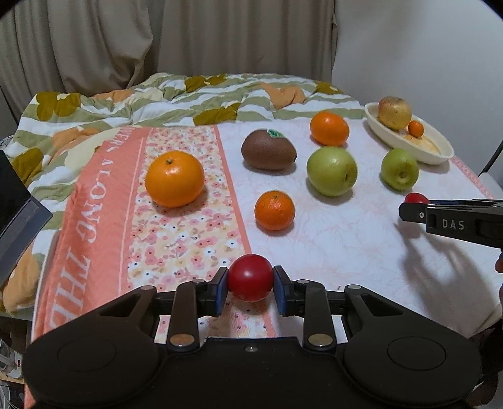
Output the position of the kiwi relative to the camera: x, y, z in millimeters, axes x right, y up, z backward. (16, 76, -250)
